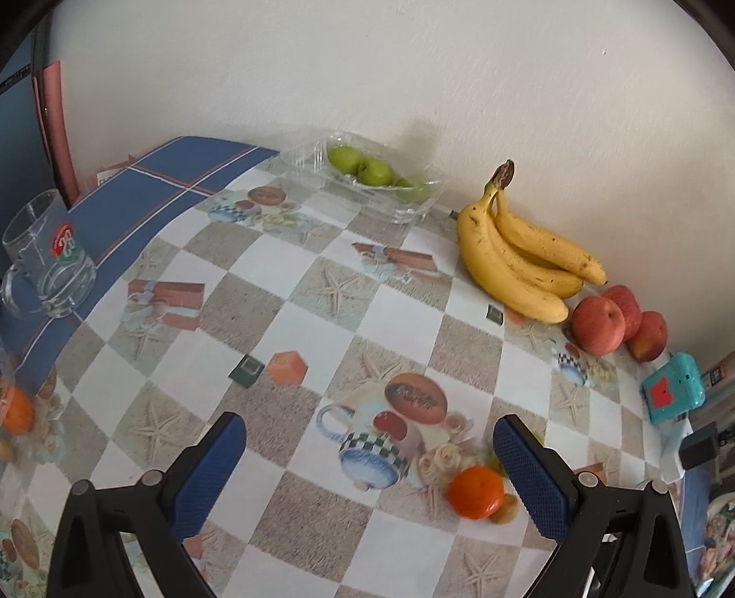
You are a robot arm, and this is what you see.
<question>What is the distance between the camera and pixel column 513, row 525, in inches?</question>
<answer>It's roughly 6.5 in from the lens.</answer>
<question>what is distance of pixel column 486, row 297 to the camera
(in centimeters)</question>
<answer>I'd estimate 31.0 cm.</answer>
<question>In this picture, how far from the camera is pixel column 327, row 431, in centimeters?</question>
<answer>Depth: 19.5 cm.</answer>
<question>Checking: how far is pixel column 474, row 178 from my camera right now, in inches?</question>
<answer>About 14.6 in.</answer>
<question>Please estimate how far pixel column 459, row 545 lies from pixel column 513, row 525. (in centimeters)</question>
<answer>Best guess: 5.1 cm.</answer>
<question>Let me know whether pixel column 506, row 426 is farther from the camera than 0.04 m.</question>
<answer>yes</answer>
